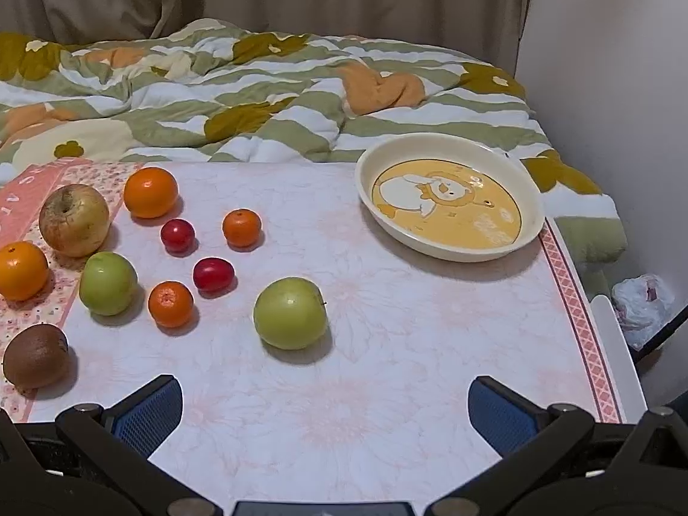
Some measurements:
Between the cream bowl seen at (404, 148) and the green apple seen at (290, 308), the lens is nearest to the green apple.
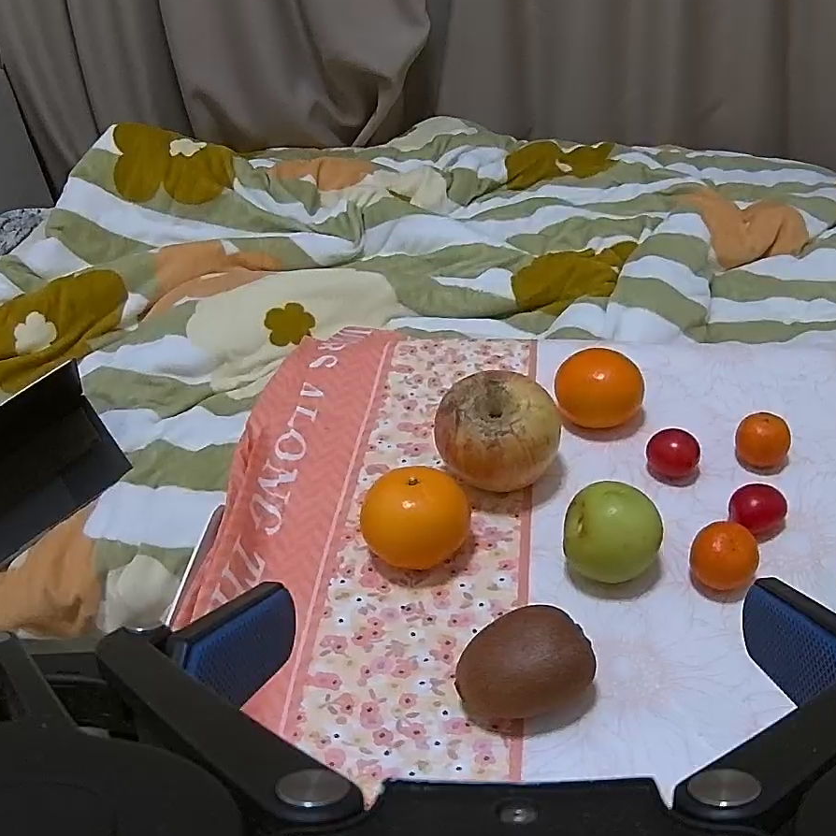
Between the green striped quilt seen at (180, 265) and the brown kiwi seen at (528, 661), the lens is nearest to the brown kiwi.
